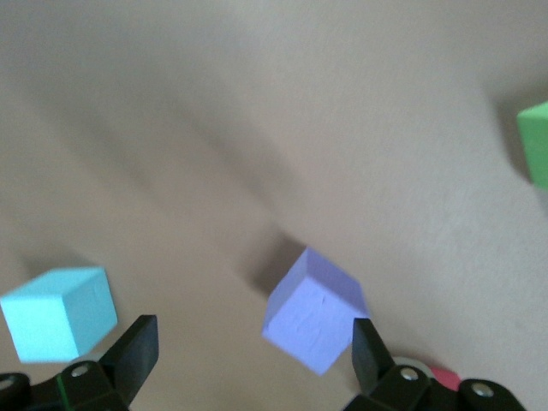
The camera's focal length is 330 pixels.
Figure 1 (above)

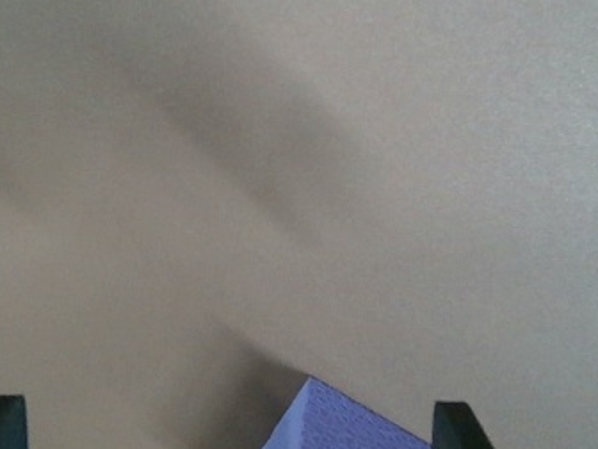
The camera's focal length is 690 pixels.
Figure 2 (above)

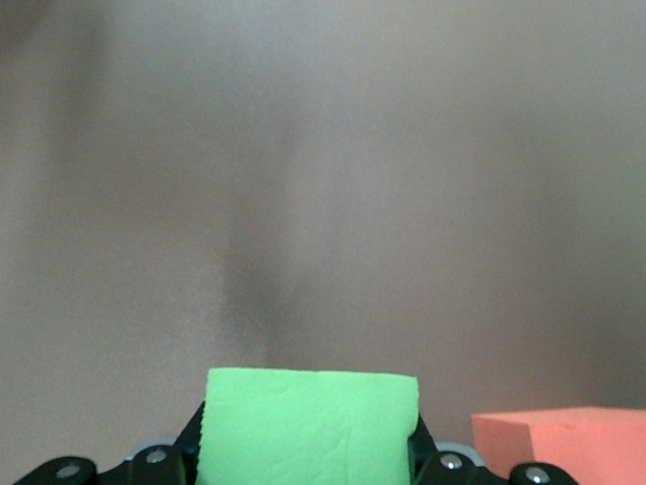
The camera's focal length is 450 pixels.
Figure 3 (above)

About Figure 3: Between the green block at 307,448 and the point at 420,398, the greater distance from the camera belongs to the point at 420,398.
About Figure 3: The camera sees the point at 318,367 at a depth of 21 cm.
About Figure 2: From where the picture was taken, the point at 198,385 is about 28 cm away.
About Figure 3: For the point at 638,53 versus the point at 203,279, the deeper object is the point at 638,53.
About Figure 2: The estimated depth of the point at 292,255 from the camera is 26 cm.
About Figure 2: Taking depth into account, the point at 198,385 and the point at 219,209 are 7 cm apart.
